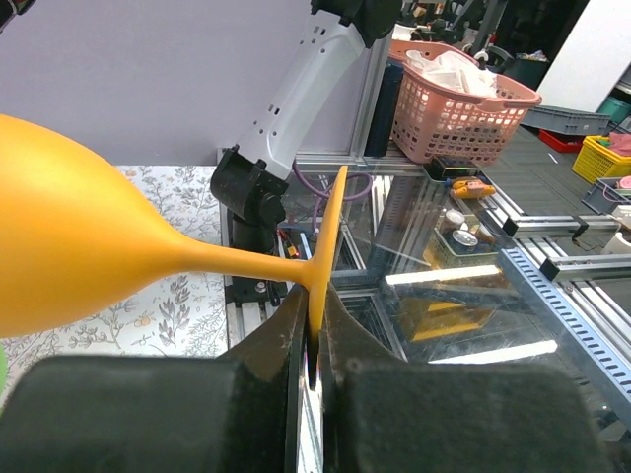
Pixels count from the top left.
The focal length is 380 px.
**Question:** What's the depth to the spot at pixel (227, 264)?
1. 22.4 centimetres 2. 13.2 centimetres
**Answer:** 2

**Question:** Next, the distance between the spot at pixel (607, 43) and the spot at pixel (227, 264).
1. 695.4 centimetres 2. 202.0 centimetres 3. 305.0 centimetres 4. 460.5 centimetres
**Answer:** 4

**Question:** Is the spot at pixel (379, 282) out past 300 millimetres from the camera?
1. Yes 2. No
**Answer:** 1

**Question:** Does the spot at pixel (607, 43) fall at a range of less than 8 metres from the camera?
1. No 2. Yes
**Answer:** 2

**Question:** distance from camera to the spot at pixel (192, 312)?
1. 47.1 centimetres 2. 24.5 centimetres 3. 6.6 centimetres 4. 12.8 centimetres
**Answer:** 1

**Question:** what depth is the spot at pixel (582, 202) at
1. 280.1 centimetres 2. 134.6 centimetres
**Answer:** 1

